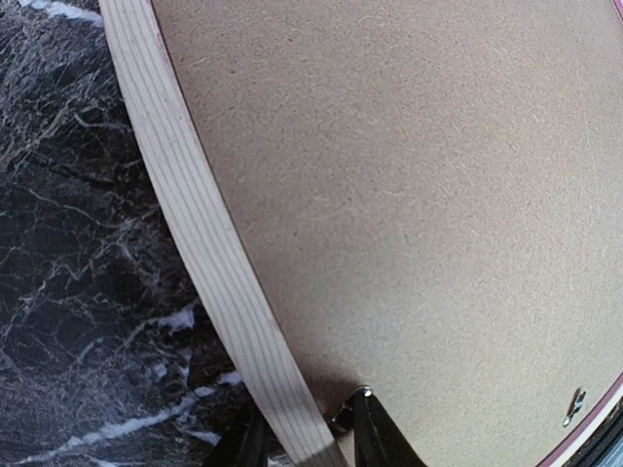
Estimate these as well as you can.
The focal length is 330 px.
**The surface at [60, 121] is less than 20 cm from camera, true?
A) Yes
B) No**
A) Yes

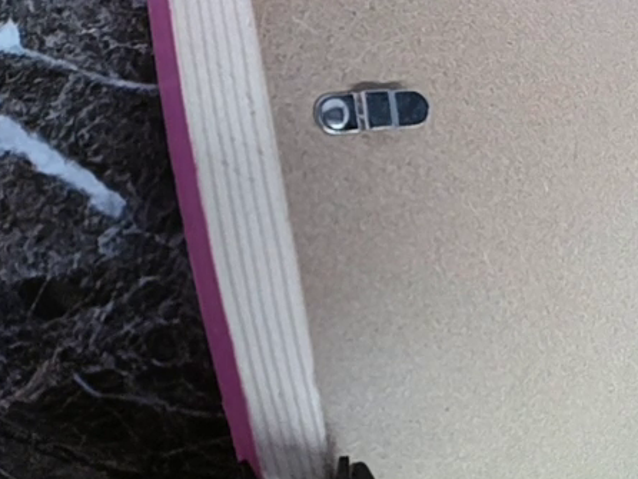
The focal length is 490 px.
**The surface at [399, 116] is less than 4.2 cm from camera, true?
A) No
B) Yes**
A) No

